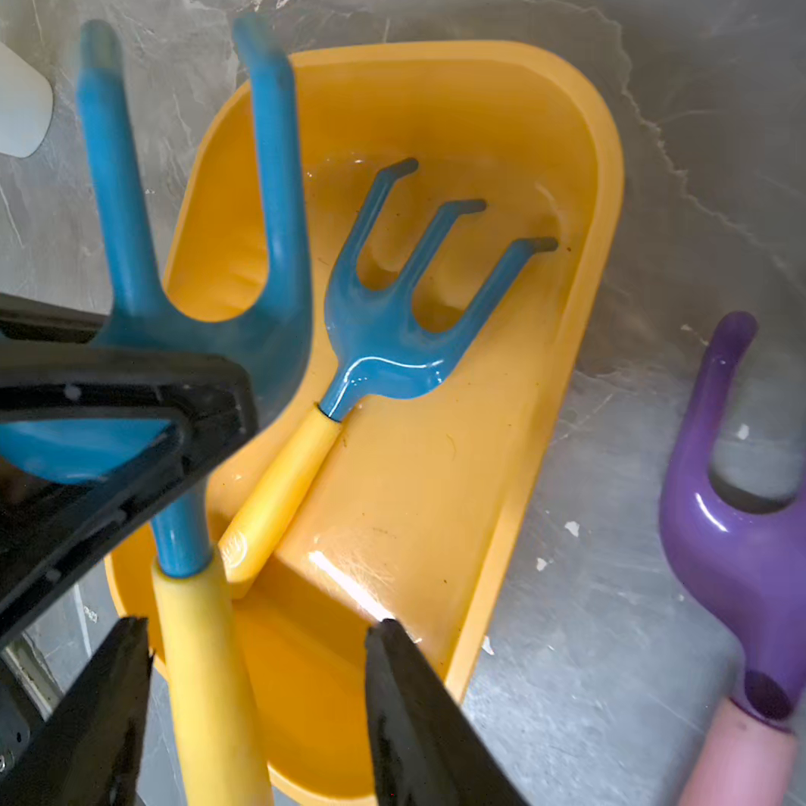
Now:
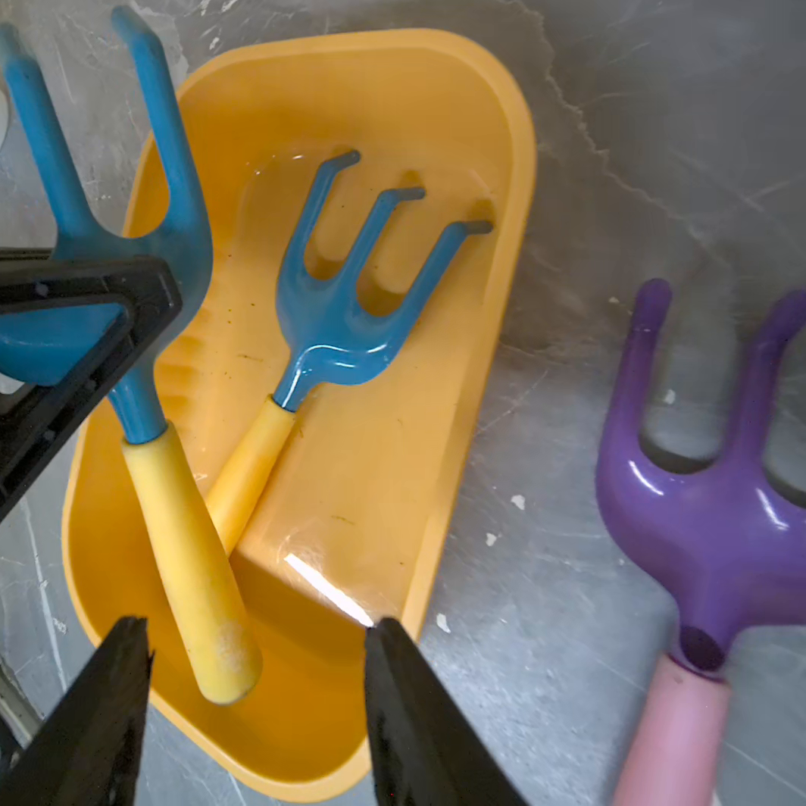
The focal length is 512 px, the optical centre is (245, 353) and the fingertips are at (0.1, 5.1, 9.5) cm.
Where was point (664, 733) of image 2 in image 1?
[724, 779]
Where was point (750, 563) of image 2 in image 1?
out of view
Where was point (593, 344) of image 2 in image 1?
[661, 371]
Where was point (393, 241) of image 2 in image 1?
[451, 253]
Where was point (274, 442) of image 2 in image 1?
[318, 452]
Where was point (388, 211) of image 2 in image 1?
[448, 224]
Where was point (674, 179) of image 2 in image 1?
[760, 205]
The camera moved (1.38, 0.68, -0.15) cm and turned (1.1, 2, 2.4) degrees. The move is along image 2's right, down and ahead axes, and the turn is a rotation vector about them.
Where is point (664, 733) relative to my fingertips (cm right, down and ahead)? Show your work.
Same point in image 1: (724, 779)
Lens distortion: small
Without the rotation = (724, 779) rotated by (-1.1, -2, -2.4) degrees = (716, 762)
Disparity in x = 716 - 664 = 52 px
Pixels from centre = 716 - 245 = 471 px
Depth = (focal length * move right - pixels from centre * move ahead) / disparity = (512 * 1.38 - 471 * (-0.15)) / 52 = (706.56 - (-70.65)) / 52 = 777.21 / 52 = 14.9 cm
Right of the camera: about 12.2 cm
Down from the camera: about 10.3 cm
From the fingertips = (right, down, depth) - fingertips = (12.2, 10.3, 14.9) - (0.1, 5.1, 9.5) = (12.1, 5.2, 5.4) cm
Between the fingers? no
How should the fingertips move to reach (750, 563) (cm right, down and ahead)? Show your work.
Same point in image 1: out of view, so can't triangulate
Depth: about 15.4 cm
Right of the camera: about 15.2 cm
Down from the camera: about 5.9 cm
From the fingertips = (right, down, depth) - fingertips = (15.2, 5.9, 15.4) - (0.1, 5.1, 9.5) = (15.1, 0.8, 5.9) cm
Between the fingers? no
